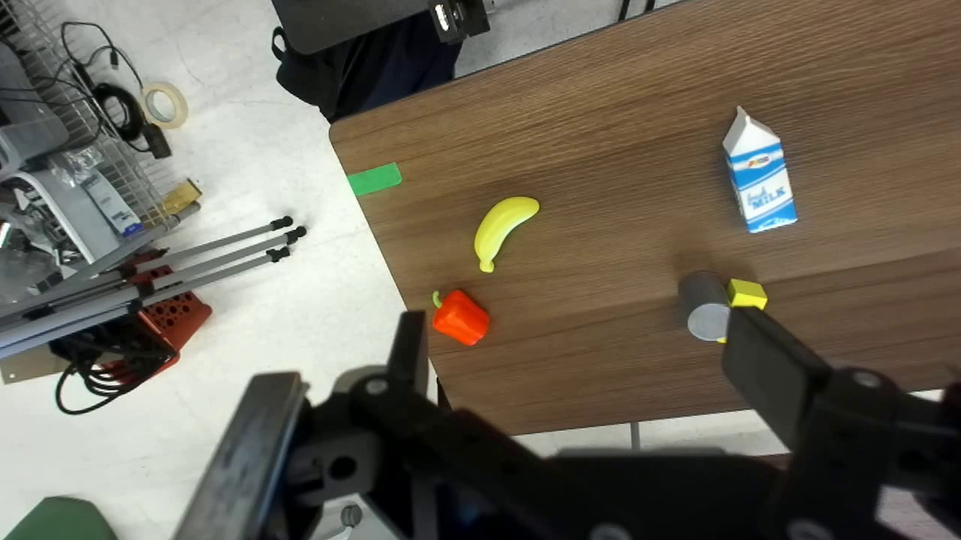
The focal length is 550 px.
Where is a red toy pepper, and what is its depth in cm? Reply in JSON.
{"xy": [460, 317], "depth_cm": 60.9}
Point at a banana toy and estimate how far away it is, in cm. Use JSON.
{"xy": [500, 229], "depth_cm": 56.5}
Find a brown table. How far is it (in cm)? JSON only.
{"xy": [601, 179], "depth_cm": 54.7}
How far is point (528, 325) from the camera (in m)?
0.647
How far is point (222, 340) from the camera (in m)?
1.765
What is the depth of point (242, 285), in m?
1.642
